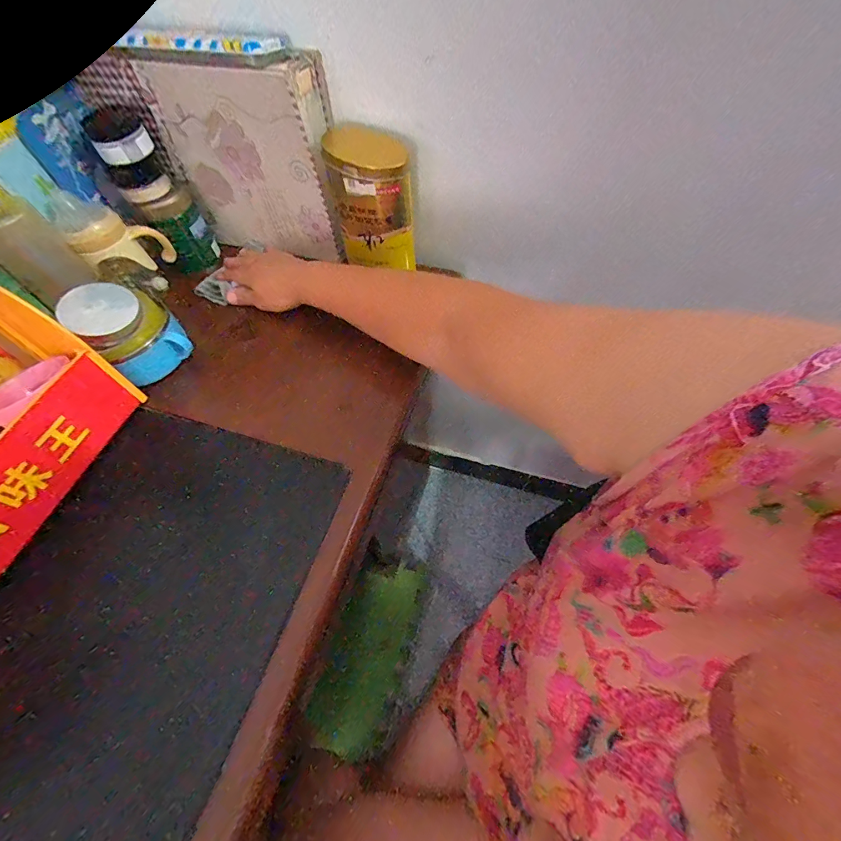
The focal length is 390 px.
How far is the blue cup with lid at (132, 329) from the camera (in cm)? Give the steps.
Opposite edges: (77, 286), (177, 368)
Real size ≈ 15.2 cm
Apparent size = √((177 − 77)² + (368 − 286)²) = 129 px
Distance = focal length × real size ÷ apparent size = 390 × 15.2 ÷ 129 = 46.0 cm
